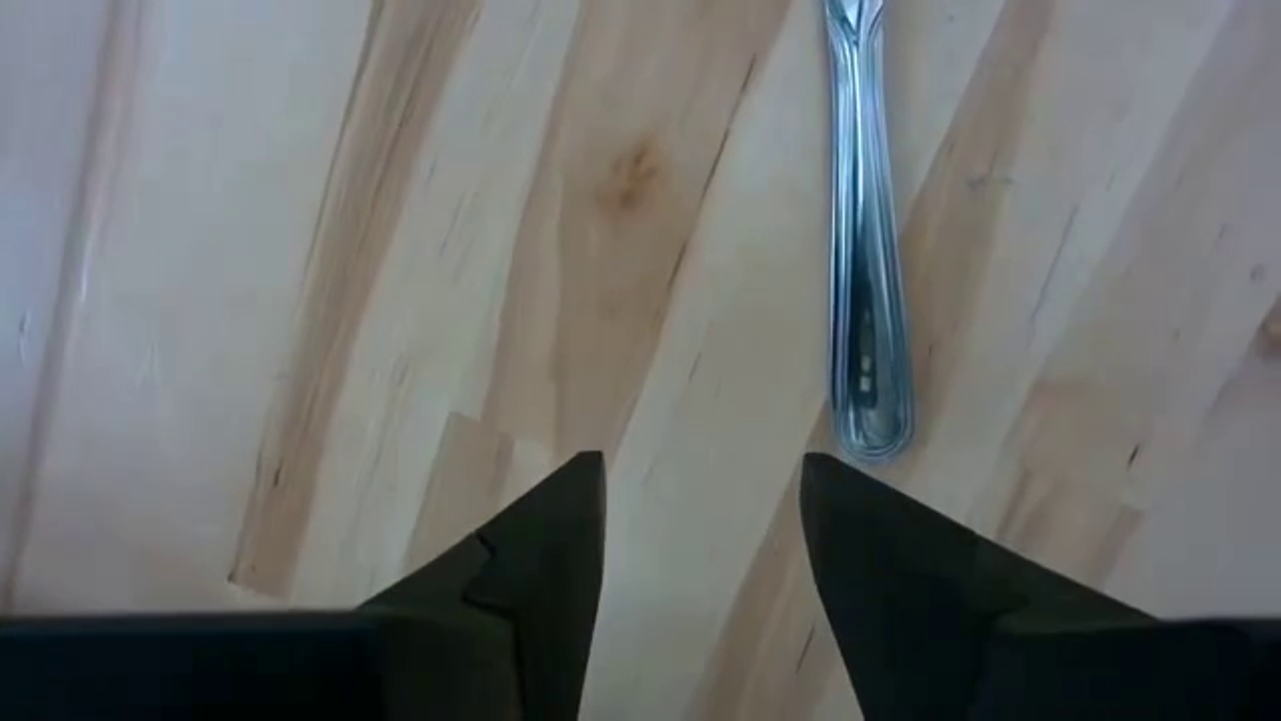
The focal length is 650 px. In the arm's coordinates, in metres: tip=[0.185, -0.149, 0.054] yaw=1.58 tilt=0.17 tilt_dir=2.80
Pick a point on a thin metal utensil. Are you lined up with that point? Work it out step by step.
Thin metal utensil: pixel (869, 319)
Spot straight below the gripper: (674, 401)
Offset right in the picture ≈ 0.046 m
Offset up in the picture ≈ 0.022 m
Picture right, in the arm's axes = (cos(yaw), sin(yaw)) = (cos(1.58), sin(1.58)) = (-0.009, 1.000)
Picture up, in the arm's axes = (-sin(yaw), cos(yaw)) = (-1.000, -0.009)
Move = offset right · picture right + offset up · picture up = 0.046 · (-0.009, 1.000) + 0.022 · (-1.000, -0.009) = (-0.022, 0.046) m
Target = tip + move = (0.185, -0.149) + (-0.022, 0.046) = (0.163, -0.103) m
Length of the move = √((-0.022)² + 0.046²) = 0.051 m
Lined up (within 0.02 m)? 0.051 ≥ 0.02, so no
